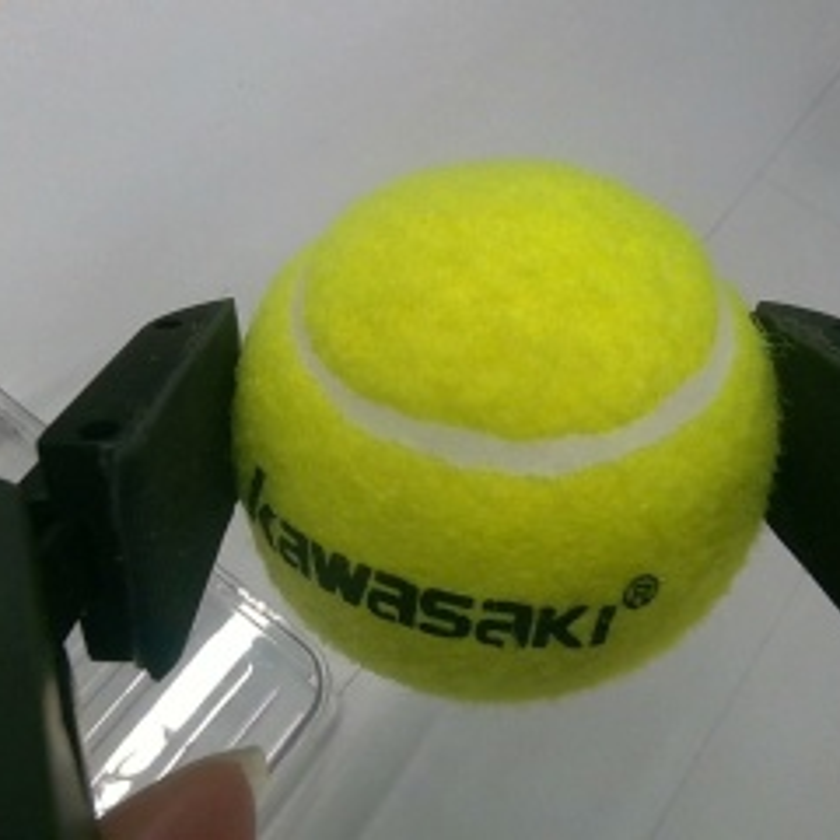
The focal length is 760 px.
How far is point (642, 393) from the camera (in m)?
0.083
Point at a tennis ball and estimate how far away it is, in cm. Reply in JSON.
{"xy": [502, 407], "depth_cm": 8.1}
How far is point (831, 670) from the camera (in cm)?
23.1
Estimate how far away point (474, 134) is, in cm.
30.8
